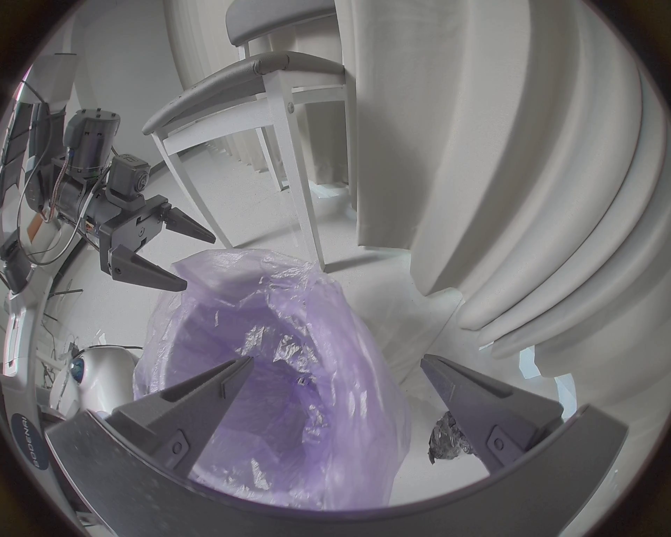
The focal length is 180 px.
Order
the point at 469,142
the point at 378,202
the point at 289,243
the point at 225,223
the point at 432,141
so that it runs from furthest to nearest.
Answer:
the point at 225,223 > the point at 289,243 > the point at 378,202 > the point at 432,141 > the point at 469,142

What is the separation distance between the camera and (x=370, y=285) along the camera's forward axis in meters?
0.439

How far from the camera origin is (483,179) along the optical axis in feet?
0.551

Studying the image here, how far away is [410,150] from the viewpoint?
0.269m

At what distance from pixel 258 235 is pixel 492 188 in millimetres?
630

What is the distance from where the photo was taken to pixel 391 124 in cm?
24.2

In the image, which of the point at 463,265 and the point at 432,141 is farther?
the point at 463,265

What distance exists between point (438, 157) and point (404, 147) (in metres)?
0.064

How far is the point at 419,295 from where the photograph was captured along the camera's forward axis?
1.350 feet

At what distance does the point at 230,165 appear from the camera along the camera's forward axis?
106.7 centimetres

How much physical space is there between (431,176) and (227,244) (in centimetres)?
59.2

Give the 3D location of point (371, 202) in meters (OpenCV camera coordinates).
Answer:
(0.080, -0.144, 0.378)

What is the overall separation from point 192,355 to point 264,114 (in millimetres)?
309

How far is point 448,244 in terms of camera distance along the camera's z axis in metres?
0.269

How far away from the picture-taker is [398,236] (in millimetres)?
437

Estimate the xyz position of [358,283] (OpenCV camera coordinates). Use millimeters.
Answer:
(57, 34, 447)

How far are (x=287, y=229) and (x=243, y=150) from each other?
2.465ft

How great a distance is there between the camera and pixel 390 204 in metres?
0.371

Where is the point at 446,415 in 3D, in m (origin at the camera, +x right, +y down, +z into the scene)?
(0.177, 0.232, 0.211)

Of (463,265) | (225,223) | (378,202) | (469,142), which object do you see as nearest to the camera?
(469,142)

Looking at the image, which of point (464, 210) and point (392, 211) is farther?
point (392, 211)

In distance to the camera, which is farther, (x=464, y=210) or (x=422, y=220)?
(x=422, y=220)

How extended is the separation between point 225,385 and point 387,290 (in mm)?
405
